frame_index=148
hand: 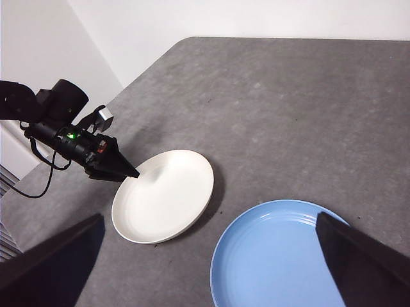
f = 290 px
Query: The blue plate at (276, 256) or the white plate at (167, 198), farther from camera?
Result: The white plate.
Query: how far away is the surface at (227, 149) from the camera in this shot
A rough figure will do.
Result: 58 cm.
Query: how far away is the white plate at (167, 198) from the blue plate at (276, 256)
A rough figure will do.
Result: 23 cm.
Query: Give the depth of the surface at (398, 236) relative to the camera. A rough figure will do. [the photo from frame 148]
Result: 37 cm.
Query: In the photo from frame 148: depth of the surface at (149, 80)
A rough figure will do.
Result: 89 cm.
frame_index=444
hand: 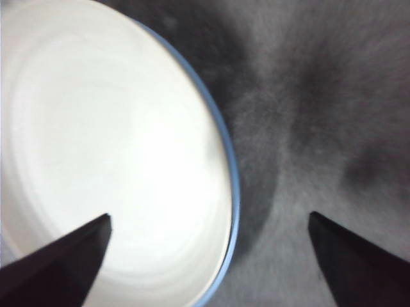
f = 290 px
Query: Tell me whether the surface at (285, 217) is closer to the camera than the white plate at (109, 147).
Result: Yes.
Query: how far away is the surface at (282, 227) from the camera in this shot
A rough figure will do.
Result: 16 cm.
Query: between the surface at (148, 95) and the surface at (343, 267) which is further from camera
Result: The surface at (148, 95).
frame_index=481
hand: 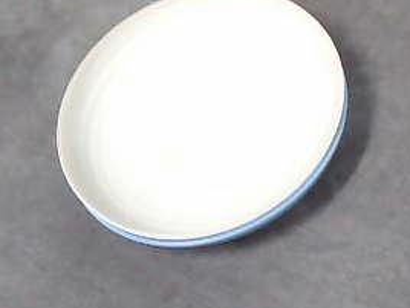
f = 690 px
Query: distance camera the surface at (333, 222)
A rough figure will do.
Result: 43 cm.
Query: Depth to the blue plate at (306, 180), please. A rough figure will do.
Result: 42 cm.
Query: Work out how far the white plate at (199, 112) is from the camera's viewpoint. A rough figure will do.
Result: 50 cm.
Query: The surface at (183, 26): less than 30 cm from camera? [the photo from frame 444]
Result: Yes.
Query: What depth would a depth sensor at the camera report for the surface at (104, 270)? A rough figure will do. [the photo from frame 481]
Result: 46 cm.
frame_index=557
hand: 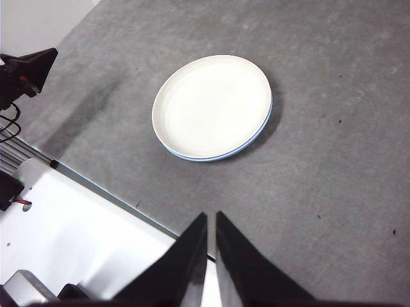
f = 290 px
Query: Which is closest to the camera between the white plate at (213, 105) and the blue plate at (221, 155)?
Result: The blue plate.
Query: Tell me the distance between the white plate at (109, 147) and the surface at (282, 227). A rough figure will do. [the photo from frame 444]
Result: 12 cm.
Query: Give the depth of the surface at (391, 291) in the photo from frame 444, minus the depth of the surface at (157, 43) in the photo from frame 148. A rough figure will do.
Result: -107 cm.
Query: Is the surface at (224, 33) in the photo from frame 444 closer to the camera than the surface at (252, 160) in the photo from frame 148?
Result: Yes.
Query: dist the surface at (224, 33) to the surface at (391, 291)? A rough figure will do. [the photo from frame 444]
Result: 13 cm.
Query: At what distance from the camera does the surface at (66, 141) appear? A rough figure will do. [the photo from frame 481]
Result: 51 cm.
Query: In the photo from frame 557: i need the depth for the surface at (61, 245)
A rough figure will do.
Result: 46 cm.
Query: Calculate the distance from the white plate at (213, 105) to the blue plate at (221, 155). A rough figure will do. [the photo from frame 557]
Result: 11 cm.
